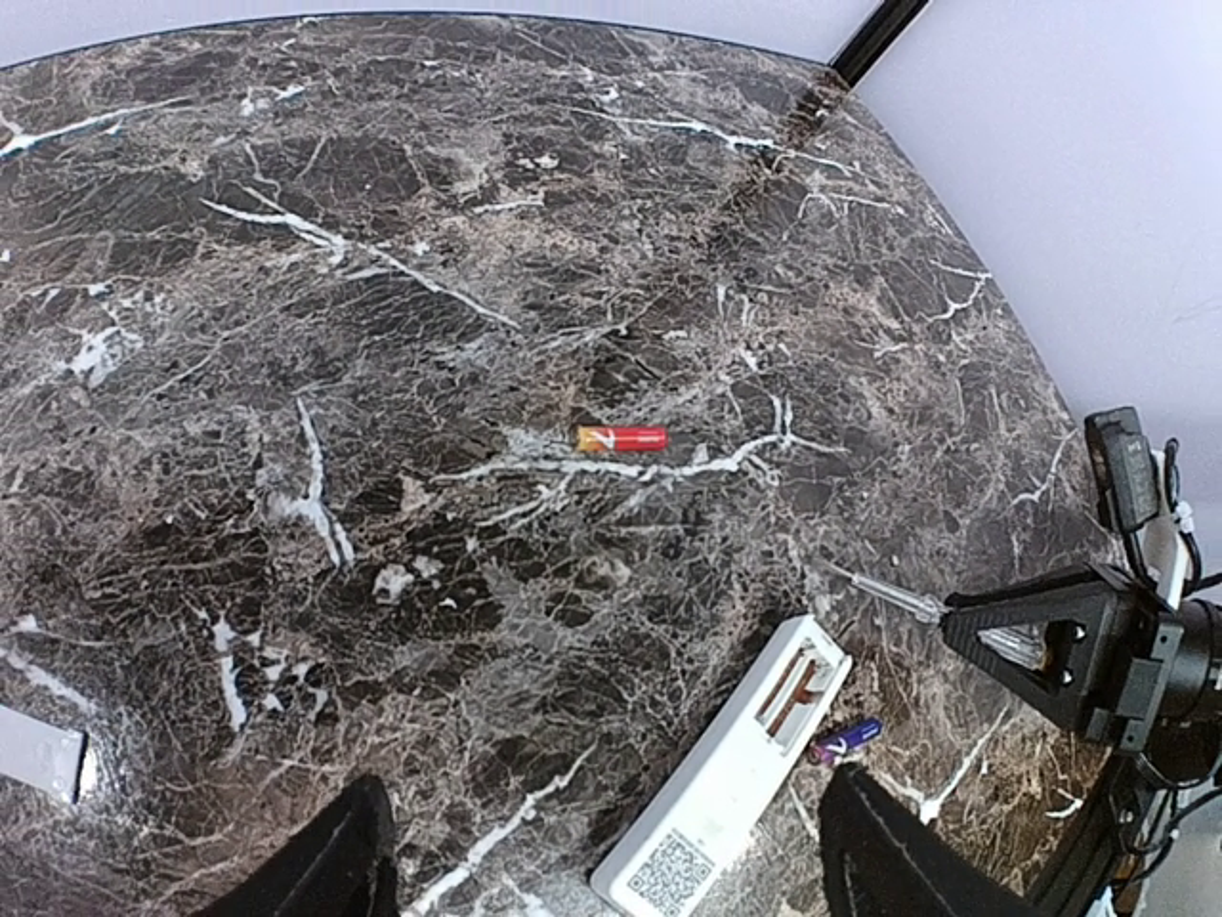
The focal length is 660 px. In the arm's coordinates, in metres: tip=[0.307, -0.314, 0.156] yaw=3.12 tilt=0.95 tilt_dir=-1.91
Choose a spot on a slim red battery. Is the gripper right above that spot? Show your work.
Slim red battery: at (623, 438)
Where the gripper would land: (445, 781)
Offset right in the picture ~ 0.066 m
Offset up in the picture ~ 0.144 m
Picture right, in the arm's axes = (cos(yaw), sin(yaw)) = (cos(3.12), sin(3.12)) = (-1.000, 0.022)
Picture up, in the arm's axes = (-sin(yaw), cos(yaw)) = (-0.022, -1.000)
Move = offset right * picture right + offset up * picture up = 0.066 * (-1.000, 0.022) + 0.144 * (-0.022, -1.000) = (-0.069, -0.143) m
Goal = tip + move = (0.307, -0.314) + (-0.069, -0.143) = (0.238, -0.457) m
Distance to move = sqrt((-0.069)**2 + (-0.143)**2) = 0.159 m
Lined up (within 0.02 m)? 0.159 >= 0.02, so no
